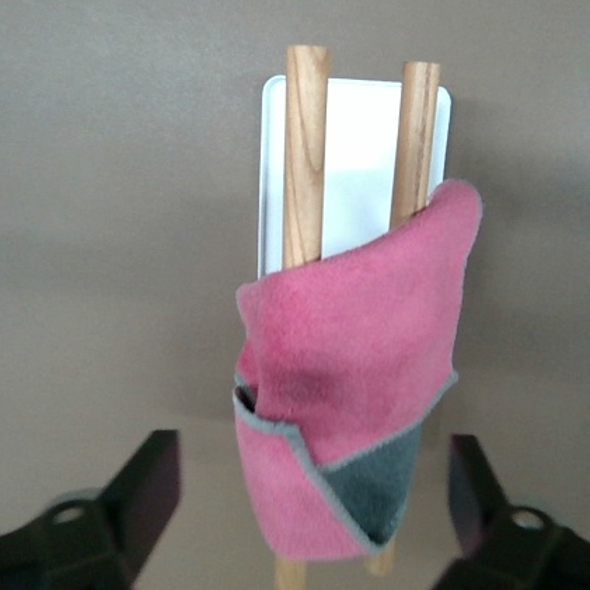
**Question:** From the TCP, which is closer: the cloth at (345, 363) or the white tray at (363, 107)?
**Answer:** the cloth

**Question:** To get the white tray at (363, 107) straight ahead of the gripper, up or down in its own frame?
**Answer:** up

